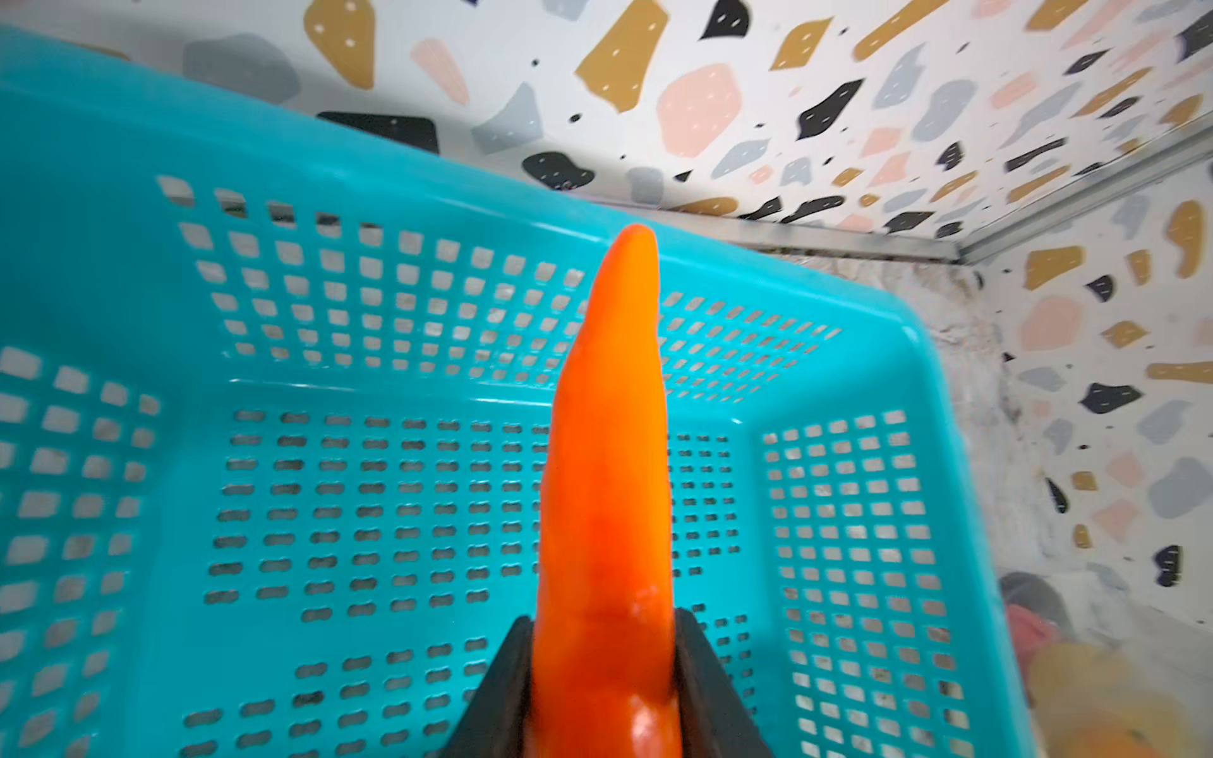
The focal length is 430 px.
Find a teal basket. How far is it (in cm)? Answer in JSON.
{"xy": [98, 196], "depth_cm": 10.2}
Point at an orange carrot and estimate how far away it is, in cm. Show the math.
Pixel: (604, 458)
Endpoints: (541, 496), (671, 490)
Span in pixels = √((671 − 541)² + (496 − 490)²) = 130 px
Actual span ≈ 2.4 cm
Depth = focal length × actual span / span in pixels = 430 × 2.4 / 130 = 7.9 cm
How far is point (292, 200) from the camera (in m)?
0.11
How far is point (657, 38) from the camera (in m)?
0.20
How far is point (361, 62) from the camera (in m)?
0.18
